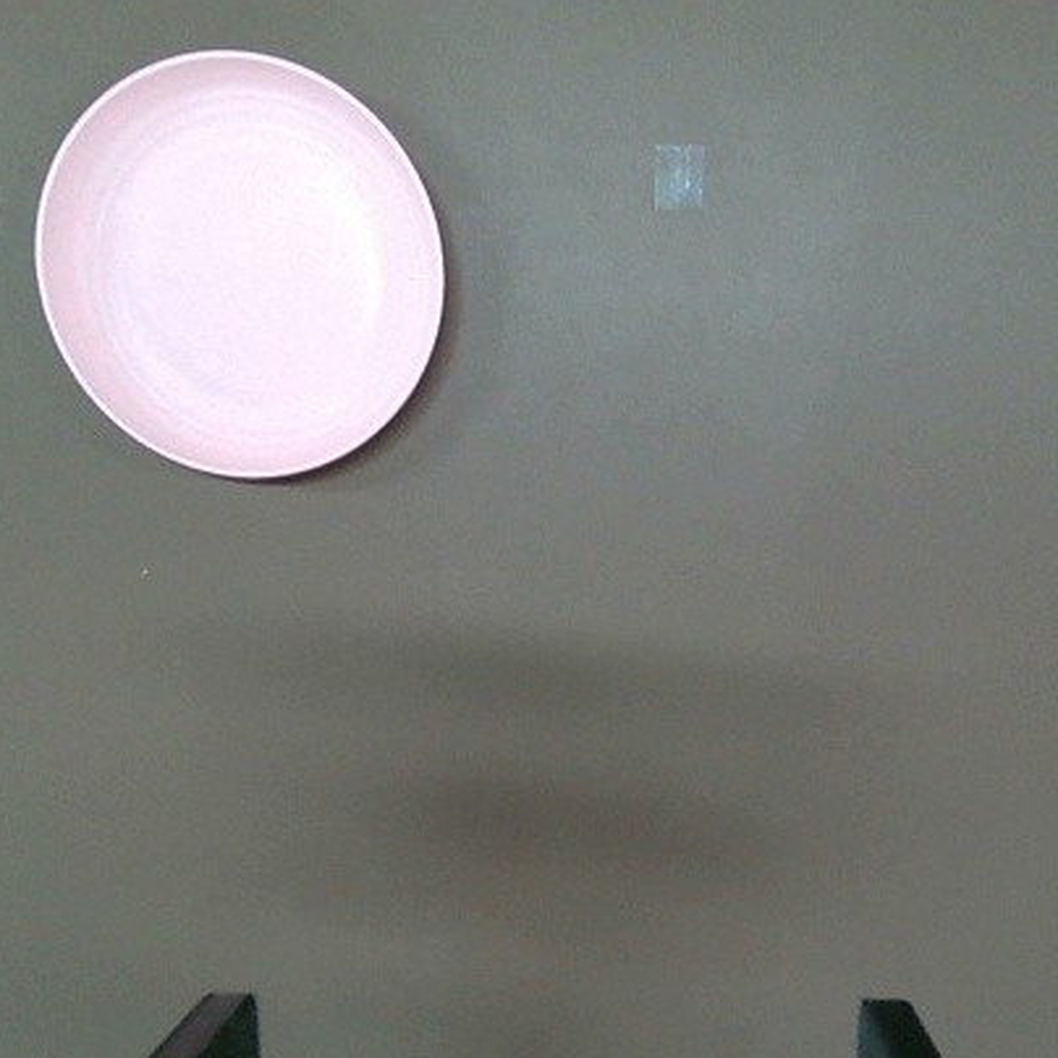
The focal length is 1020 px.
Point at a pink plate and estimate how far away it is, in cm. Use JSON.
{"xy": [239, 260], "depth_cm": 51.1}
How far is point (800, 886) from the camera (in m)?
0.584
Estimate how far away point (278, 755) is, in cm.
56.9
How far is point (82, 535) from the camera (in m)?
0.544
